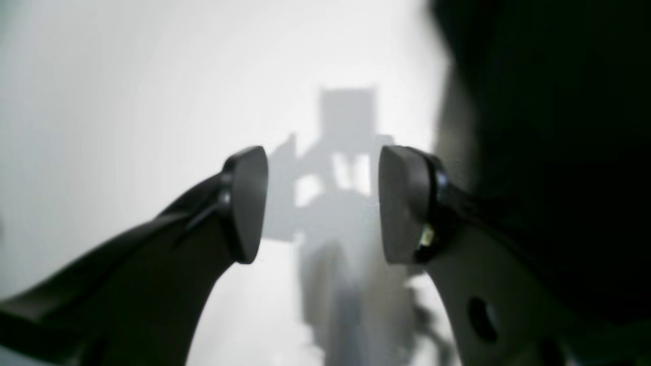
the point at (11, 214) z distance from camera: 0.254 m
